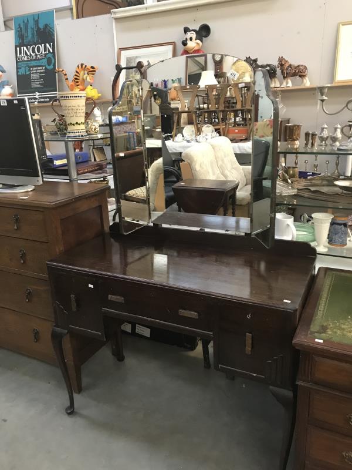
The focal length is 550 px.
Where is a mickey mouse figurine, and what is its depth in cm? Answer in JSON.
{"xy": [195, 39], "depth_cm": 359.4}
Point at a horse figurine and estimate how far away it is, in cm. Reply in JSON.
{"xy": [267, 68], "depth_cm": 347.3}
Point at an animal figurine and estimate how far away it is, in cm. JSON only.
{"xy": [79, 77], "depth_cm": 306.6}
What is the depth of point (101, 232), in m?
2.462
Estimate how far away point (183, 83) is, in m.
2.297
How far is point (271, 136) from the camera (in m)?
2.011
